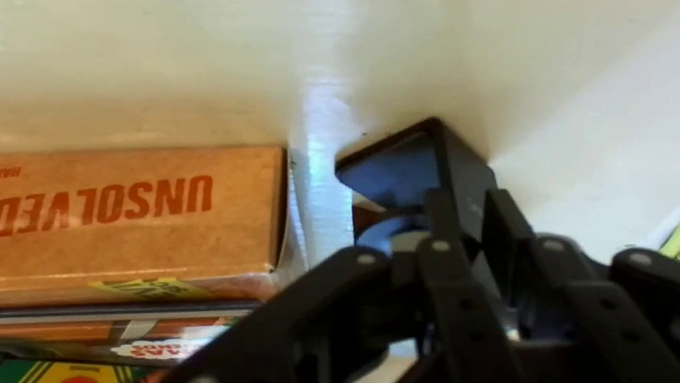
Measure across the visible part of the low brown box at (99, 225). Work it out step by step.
Physical span ≈ 5.5 cm
Edges: (97, 150), (102, 302)
Span in pixels = √((102 - 97)² + (302 - 150)²) = 152 px
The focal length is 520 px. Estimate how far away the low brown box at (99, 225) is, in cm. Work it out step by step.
Distance from the camera = focal length × physical span / span in pixels = 520 × 5.5 / 152 = 18.8 cm
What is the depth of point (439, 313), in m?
0.094
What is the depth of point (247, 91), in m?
0.175
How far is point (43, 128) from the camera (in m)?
0.185
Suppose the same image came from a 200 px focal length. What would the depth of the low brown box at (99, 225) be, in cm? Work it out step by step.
Distance from the camera = focal length × physical span / span in pixels = 200 × 5.5 / 152 = 7.2 cm
